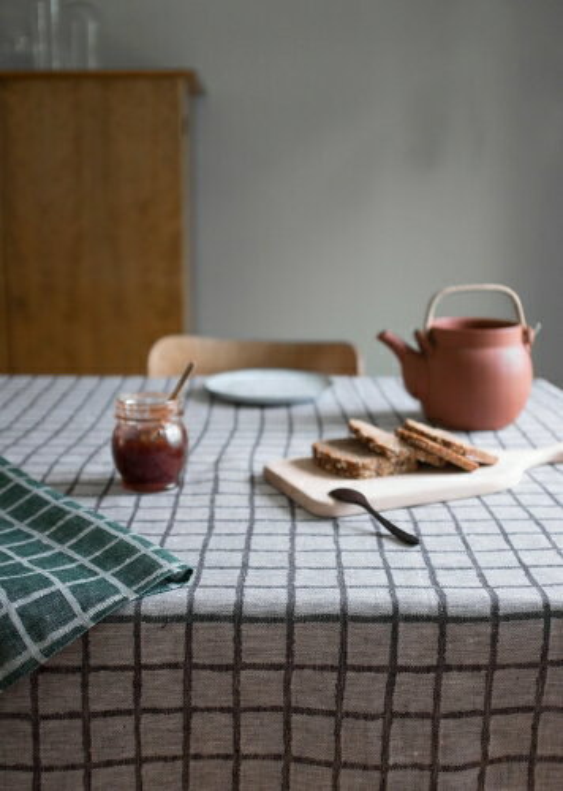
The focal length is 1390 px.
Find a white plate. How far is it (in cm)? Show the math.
Position in the image: (268, 386)
Opposite edges: (206, 386), (329, 383)
Apparent span = √((329 - 206)² + (386 - 383)²) = 123 px
Actual span ≈ 18.2 cm
Depth = focal length × actual span / apparent span = 1390 × 18.2 / 123 = 205.7 cm
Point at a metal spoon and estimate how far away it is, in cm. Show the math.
Position in the image: (366, 503)
Opposite edges: (332, 489), (418, 543)
Apparent span = √((418 - 332)² + (543 - 489)²) = 102 px
Actual span ≈ 10.2 cm
Depth = focal length × actual span / apparent span = 1390 × 10.2 / 102 = 139.0 cm
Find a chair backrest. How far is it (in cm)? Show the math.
Position in the image: (249, 355)
Opposite edges: (149, 355), (359, 356)
Apparent span = √((359 - 149)² + (356 - 355)²) = 210 px
Actual span ≈ 37.6 cm
Depth = focal length × actual span / apparent span = 1390 × 37.6 / 210 = 248.9 cm
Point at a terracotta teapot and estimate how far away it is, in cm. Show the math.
Position in the image: (468, 366)
Opposite edges: (378, 339), (532, 372)
Apparent span = √((532 - 378)² + (372 - 339)²) = 157 px
Actual span ≈ 19.8 cm
Depth = focal length × actual span / apparent span = 1390 × 19.8 / 157 = 175.3 cm
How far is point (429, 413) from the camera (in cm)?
178.8
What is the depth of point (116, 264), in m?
3.290
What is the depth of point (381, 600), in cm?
122.2
